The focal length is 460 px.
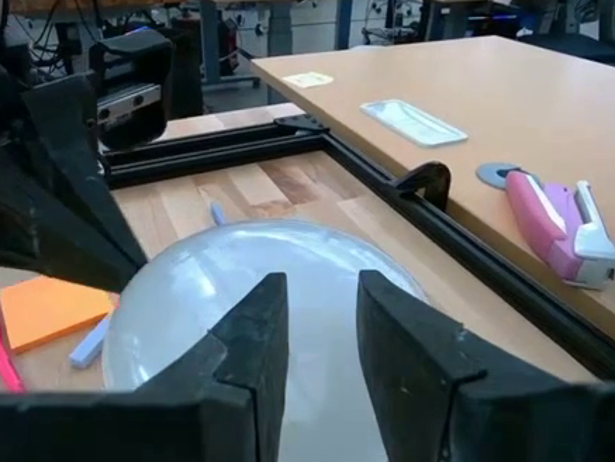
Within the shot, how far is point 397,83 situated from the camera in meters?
0.876

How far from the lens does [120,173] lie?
20.03 inches

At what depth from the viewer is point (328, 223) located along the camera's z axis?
1.551ft

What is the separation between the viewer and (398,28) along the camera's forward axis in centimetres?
349.7

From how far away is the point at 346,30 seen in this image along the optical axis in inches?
127.05

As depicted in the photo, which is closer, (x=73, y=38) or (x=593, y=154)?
(x=593, y=154)

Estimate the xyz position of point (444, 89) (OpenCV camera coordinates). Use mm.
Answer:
(249, -261, 860)

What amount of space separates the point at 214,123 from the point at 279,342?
64.0 cm

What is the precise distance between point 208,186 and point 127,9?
1.414m

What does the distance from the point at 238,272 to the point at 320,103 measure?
67.5 centimetres

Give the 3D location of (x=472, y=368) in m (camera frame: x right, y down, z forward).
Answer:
(0.022, 0.019, 0.065)

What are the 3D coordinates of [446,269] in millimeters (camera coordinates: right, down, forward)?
(123, 34, 420)

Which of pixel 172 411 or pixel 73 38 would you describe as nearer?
pixel 172 411

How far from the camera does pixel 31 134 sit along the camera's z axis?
0.497ft

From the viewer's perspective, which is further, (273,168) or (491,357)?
(273,168)

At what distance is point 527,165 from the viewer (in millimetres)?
609

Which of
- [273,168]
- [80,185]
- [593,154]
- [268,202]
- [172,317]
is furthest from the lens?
[593,154]

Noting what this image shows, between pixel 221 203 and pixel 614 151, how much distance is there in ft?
1.785

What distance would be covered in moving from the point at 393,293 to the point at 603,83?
3.424 feet

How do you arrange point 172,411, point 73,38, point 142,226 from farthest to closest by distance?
1. point 73,38
2. point 142,226
3. point 172,411

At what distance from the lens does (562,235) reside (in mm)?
423

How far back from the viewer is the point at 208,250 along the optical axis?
145 mm

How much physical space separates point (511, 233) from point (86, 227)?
0.438m
